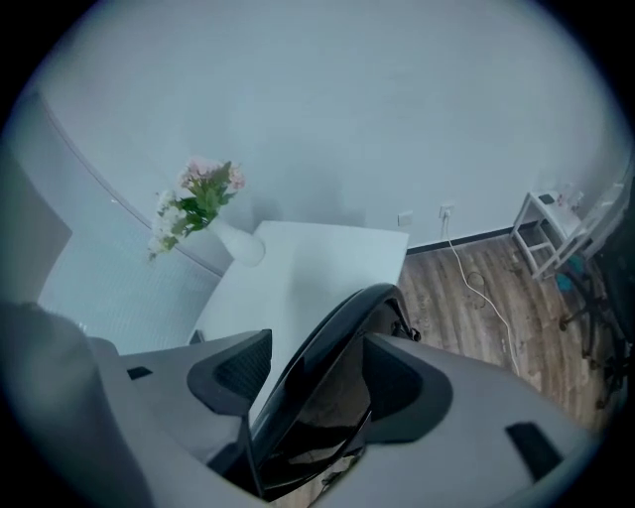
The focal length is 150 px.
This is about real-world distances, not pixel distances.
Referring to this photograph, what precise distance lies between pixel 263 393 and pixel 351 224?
858 millimetres

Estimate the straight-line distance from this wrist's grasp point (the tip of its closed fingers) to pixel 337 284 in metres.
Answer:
0.223

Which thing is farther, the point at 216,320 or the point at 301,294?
the point at 216,320

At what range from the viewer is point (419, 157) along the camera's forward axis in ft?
1.635

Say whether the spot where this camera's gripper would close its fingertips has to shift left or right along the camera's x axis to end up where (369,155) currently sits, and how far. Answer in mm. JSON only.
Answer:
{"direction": "right", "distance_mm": 220}

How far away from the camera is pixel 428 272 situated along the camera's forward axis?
0.919 meters

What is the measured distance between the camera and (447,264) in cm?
87.3

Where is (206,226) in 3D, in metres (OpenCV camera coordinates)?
(-0.320, -0.095, 0.367)

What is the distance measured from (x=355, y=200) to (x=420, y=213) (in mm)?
394

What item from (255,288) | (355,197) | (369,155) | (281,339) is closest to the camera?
(281,339)

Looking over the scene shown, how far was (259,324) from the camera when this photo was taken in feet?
1.167

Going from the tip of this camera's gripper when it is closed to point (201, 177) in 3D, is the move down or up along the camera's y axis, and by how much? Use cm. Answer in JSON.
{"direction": "up", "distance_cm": 25.1}

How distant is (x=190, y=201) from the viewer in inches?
11.71

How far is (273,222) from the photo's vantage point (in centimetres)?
62.1

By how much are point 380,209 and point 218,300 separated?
0.881 m

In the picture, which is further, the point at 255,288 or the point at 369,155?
the point at 369,155

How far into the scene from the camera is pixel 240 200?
29.79 inches

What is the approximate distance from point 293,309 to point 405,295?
881mm

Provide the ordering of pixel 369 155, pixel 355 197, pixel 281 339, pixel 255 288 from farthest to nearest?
1. pixel 355 197
2. pixel 369 155
3. pixel 255 288
4. pixel 281 339

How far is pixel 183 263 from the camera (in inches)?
26.62

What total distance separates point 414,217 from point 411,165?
1.084ft

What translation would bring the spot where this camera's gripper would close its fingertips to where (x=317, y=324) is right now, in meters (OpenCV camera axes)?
(0.004, 0.081, 0.186)

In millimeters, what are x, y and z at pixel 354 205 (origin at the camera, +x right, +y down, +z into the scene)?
(193, -286, 760)

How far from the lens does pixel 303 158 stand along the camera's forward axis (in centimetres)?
56.5

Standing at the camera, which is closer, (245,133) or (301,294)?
(301,294)

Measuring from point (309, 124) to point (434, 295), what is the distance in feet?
3.780

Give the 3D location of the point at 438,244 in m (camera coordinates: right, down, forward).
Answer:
(0.868, -0.109, 0.915)
